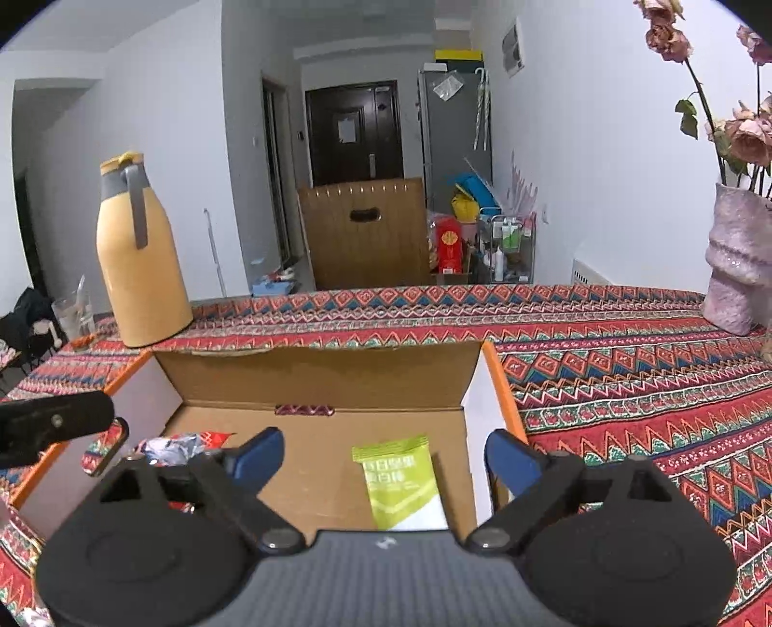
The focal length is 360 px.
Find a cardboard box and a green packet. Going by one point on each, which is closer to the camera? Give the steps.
Cardboard box: at (317, 374), depth ≈ 30.7 cm
Green packet: at (400, 479), depth ≈ 22.3 cm
Compare the depths: 22.3 < 30.7
Closer to the camera: green packet
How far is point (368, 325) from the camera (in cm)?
49.0
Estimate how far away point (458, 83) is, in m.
2.27
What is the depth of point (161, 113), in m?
1.97
